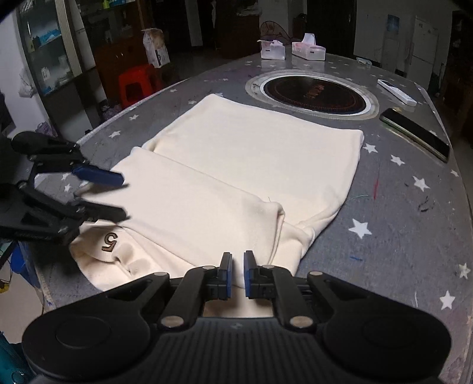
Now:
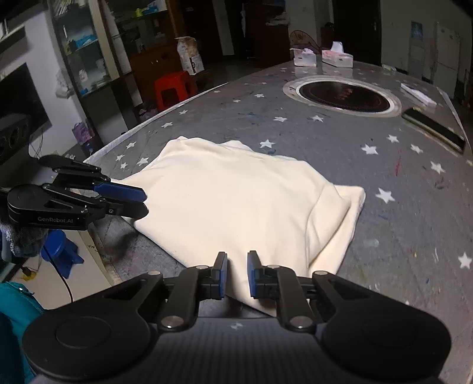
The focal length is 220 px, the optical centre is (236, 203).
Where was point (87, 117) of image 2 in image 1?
[50, 117]
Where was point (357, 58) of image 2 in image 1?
[329, 50]
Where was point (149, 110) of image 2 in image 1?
[112, 106]
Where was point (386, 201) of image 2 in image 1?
[361, 236]
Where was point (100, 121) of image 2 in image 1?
[64, 120]
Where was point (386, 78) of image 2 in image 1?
[361, 72]
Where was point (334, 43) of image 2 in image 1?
[306, 34]
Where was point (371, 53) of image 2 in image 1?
[343, 45]
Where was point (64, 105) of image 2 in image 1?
[27, 105]
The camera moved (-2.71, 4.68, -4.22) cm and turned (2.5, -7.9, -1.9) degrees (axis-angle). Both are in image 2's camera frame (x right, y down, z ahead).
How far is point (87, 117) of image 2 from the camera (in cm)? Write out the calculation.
Match in image 1: (50, 117)
Lens distortion: too large to triangulate
Depth ≈ 130.2 cm
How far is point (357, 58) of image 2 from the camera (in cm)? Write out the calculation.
Match in image 1: (329, 50)
Lens distortion: too large to triangulate
Depth ≈ 326.6 cm
